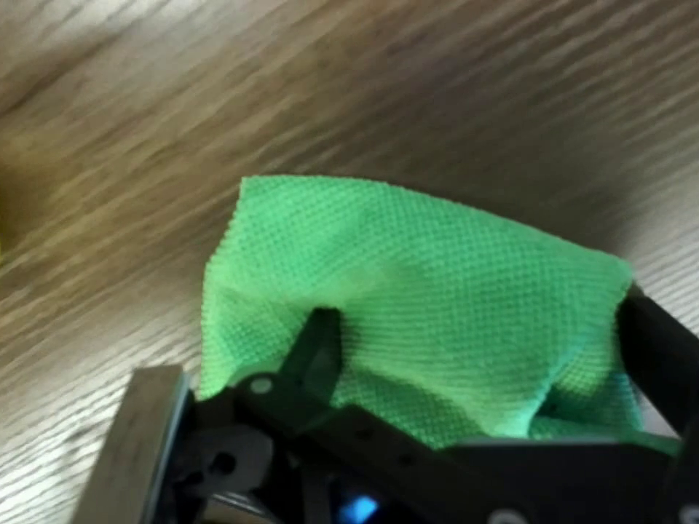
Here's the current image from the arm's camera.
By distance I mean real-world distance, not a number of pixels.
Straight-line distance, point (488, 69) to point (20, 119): 4.8 in.
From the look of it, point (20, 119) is 5.7 in from the camera.
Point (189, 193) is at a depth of 6.0 in.
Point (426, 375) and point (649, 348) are 2.4 in apart.
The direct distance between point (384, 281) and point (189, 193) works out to 2.3 in.
